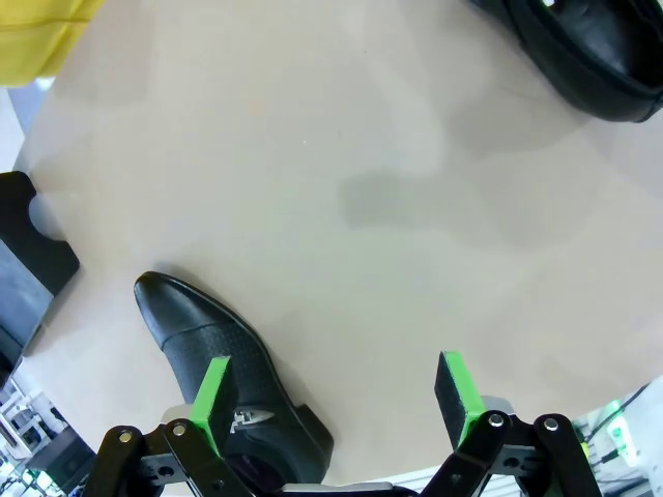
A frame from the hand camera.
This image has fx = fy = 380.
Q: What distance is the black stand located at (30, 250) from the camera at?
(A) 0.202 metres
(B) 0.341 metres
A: B
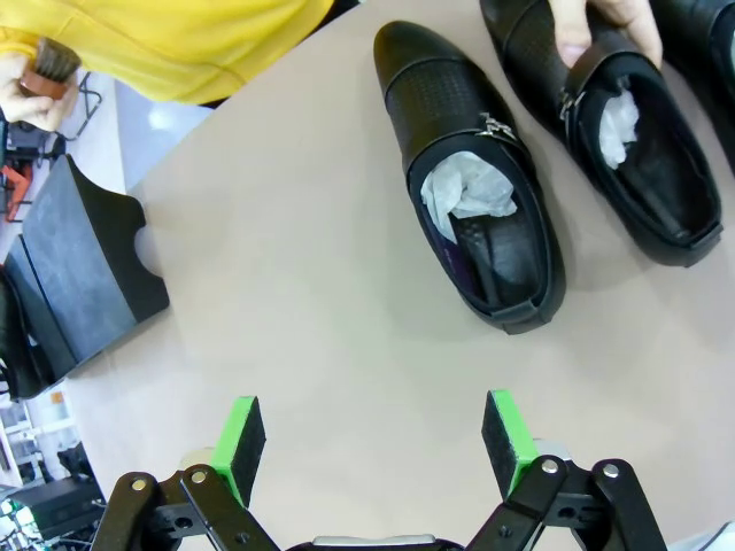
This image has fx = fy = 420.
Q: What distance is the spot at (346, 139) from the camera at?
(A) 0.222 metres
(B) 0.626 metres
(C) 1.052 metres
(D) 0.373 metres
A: D
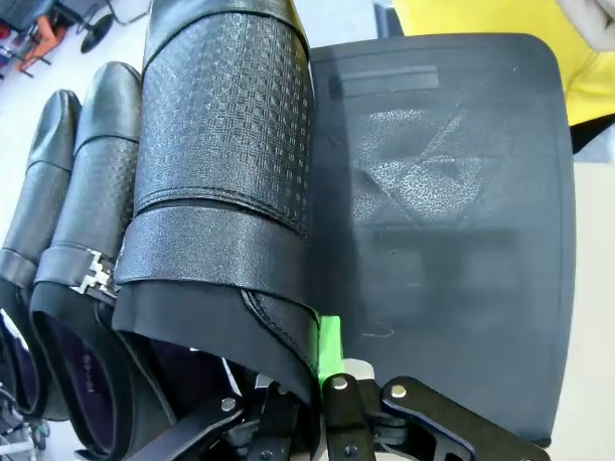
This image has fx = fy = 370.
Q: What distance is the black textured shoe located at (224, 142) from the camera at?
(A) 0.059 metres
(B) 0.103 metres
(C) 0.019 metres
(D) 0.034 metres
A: B
